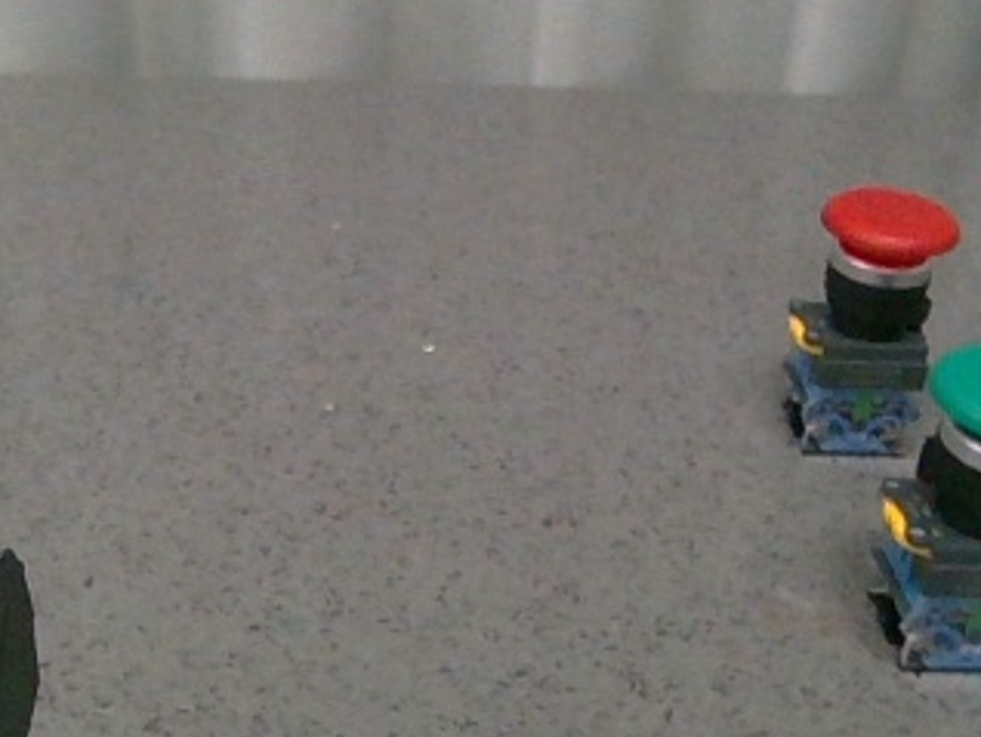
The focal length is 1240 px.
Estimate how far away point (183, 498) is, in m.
0.358
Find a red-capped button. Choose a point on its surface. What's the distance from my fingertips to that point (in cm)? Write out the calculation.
Where the fingertips would meet: pixel (512, 547), depth: about 10.2 cm
Red-capped button: pixel (893, 229), depth: about 34.9 cm
Forward = object depth - fingertip depth = 34.9 - 10.2 = 24.7 cm
Right of the fingertips: about 13.3 cm
Down from the fingertips: about -4.5 cm
Total distance = sqrt(forward^2 + right^2 + down^2) = sqrt(24.7^2 + 13.3^2 + (-4.5)^2) = 28.4 cm
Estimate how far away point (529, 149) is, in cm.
60.6
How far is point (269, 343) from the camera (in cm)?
43.6
